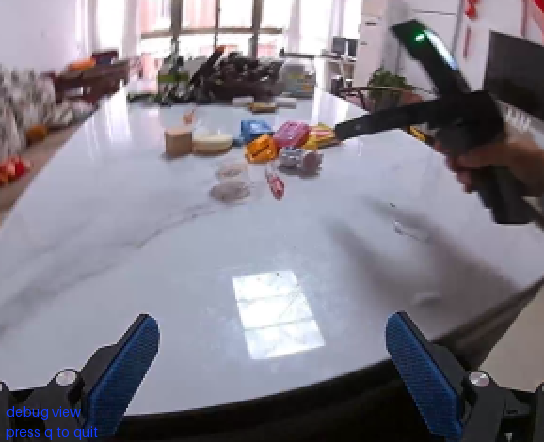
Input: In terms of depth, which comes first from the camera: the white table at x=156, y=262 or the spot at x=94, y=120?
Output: The nearer one is the white table at x=156, y=262.
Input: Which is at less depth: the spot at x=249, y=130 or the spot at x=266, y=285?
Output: The spot at x=266, y=285 is closest.
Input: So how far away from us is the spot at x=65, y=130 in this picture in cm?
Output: Looks like 166.5 cm.
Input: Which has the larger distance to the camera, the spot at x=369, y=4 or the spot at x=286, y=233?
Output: I think the spot at x=369, y=4.
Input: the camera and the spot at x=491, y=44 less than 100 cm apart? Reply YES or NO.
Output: NO.
